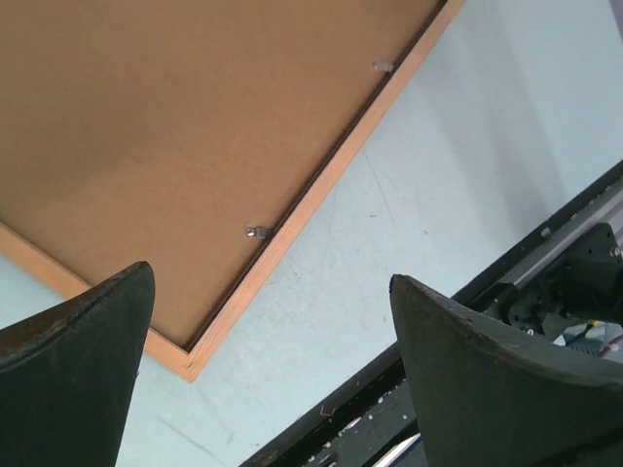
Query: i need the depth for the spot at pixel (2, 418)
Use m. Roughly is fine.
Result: Roughly 0.06 meters
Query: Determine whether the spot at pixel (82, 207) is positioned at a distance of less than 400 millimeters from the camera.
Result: Yes
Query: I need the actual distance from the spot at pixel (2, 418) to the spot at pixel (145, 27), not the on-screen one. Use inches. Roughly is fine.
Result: Roughly 12 inches
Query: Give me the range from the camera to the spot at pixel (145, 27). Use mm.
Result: Roughly 289 millimeters
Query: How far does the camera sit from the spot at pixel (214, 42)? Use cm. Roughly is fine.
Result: Roughly 31 centimeters
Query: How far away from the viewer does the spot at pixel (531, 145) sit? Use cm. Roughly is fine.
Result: Roughly 49 centimeters
